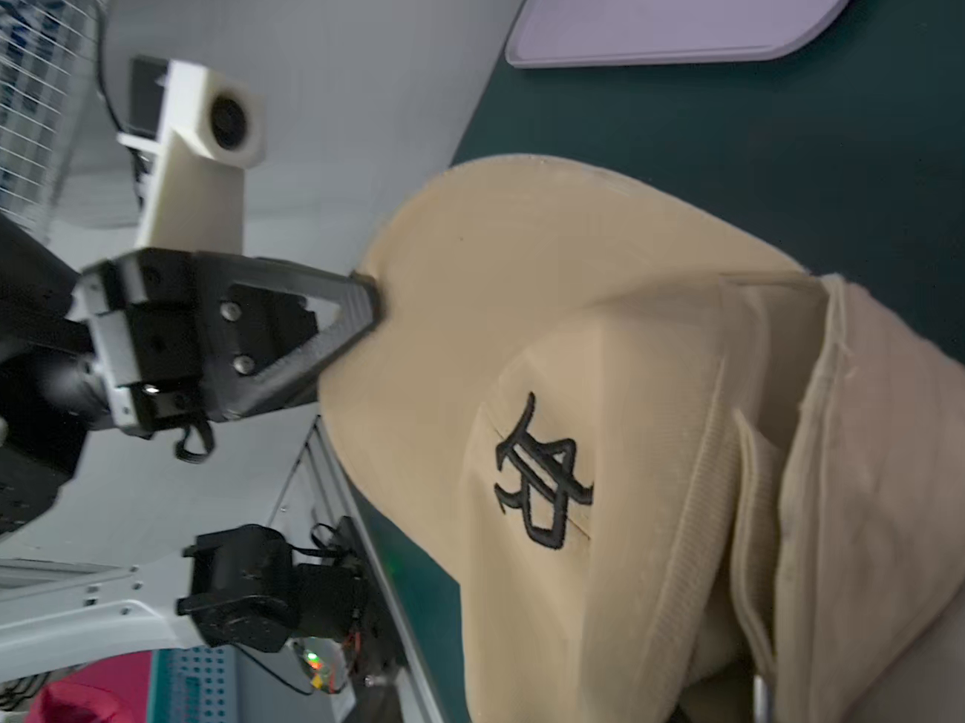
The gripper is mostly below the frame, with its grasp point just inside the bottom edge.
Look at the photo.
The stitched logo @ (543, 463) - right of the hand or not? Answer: Yes
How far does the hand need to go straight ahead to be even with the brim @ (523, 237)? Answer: About 12.3 centimetres.
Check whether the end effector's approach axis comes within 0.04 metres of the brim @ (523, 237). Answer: No
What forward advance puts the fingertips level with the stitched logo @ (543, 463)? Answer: 7.4 centimetres in the pointing direction.
